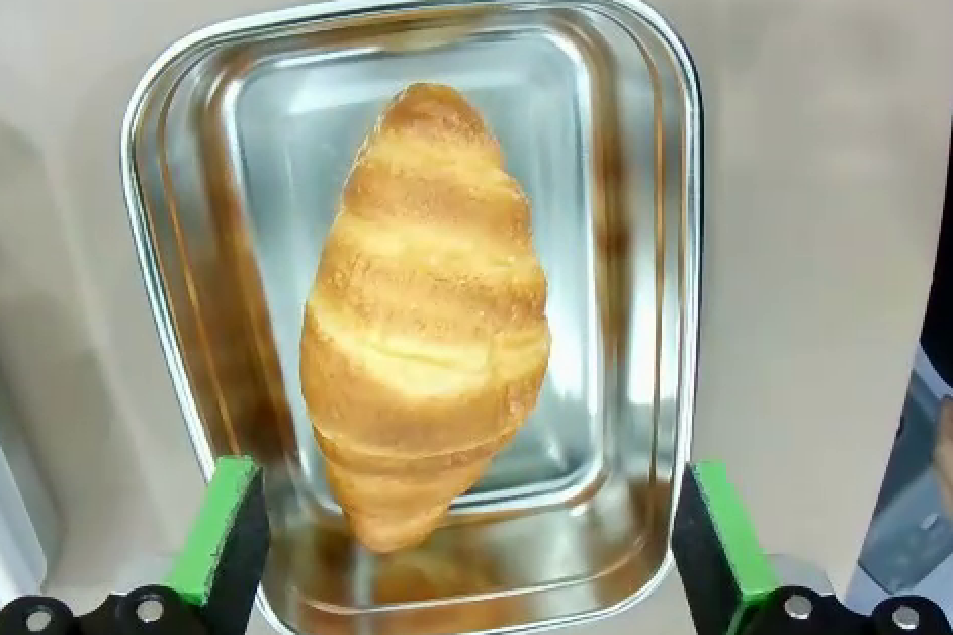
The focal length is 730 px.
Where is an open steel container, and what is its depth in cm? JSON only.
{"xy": [642, 73], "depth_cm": 16.6}
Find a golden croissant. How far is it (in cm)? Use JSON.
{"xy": [421, 306], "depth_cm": 17.6}
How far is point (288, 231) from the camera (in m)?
0.211
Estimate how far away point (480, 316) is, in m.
0.179
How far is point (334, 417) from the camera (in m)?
0.187
